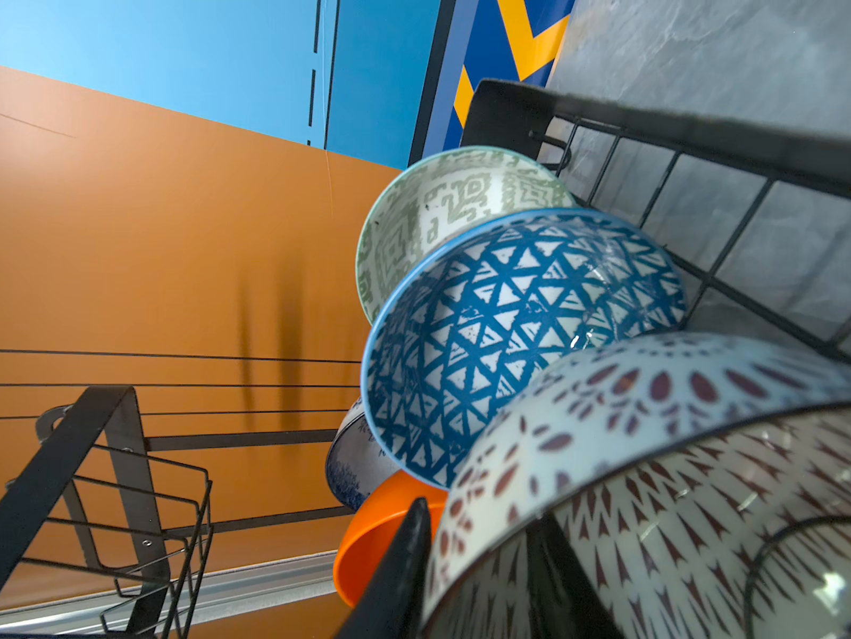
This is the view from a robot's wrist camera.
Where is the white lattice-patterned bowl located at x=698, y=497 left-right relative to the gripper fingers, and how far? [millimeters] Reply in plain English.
From here, 74 millimetres to the right.
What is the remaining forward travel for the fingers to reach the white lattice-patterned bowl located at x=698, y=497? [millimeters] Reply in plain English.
About 17 millimetres along the axis.
